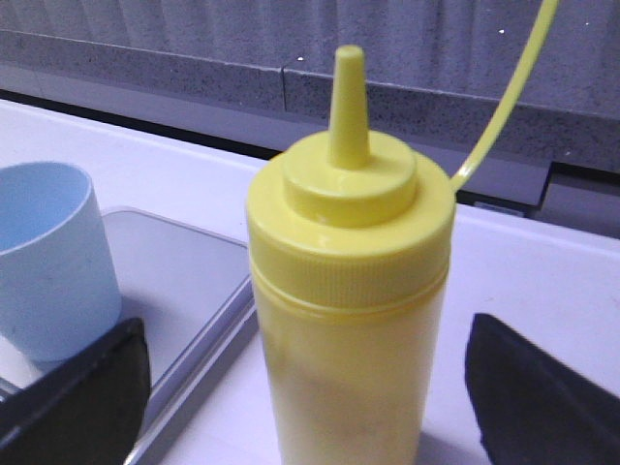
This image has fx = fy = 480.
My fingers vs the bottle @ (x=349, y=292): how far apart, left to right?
0.3 in to the right.
